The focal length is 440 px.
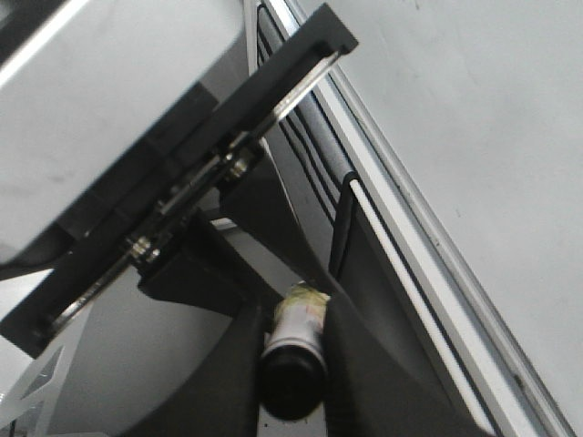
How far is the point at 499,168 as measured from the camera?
259 mm

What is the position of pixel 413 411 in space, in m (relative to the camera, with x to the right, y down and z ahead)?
(0.017, 0.030, 0.066)

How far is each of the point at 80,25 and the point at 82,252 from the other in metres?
0.09

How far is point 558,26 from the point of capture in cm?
20.0

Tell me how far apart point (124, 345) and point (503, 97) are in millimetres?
896

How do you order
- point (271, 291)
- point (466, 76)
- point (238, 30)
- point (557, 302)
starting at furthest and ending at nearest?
point (466, 76) > point (557, 302) > point (271, 291) > point (238, 30)

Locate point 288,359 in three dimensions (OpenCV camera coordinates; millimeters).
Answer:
(-1, 31, 91)

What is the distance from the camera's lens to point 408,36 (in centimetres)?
32.1

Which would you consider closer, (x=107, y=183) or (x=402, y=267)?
(x=107, y=183)

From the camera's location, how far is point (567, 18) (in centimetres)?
19.5

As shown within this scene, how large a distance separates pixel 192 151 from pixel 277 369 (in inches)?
2.81

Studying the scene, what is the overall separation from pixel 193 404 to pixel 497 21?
24.2 cm

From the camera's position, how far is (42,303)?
14.7cm

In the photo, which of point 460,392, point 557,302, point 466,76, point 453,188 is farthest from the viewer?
point 460,392

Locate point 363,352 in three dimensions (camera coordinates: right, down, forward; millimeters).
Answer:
(13, 27, 84)

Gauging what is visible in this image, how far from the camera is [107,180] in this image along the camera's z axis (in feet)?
0.42

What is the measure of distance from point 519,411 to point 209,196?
0.27 m

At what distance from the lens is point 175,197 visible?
0.458 feet

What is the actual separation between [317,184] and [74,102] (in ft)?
1.87

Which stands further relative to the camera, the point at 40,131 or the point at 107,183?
the point at 107,183

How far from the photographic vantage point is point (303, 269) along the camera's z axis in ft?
0.53

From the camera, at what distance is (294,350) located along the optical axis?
3.65 inches

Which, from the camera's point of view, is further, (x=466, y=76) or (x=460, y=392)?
(x=460, y=392)
